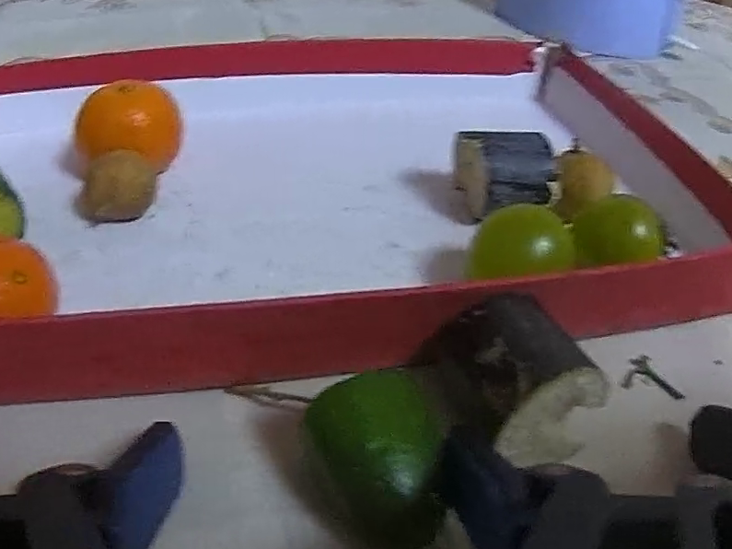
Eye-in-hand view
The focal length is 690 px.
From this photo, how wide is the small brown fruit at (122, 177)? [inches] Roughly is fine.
~1 in

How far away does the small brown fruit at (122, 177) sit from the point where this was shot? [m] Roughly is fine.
~0.23 m

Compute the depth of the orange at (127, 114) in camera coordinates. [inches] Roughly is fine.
~10 in

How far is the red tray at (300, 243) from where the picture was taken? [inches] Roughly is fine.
~10 in

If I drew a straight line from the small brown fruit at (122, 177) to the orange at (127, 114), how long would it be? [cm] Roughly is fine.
~3 cm

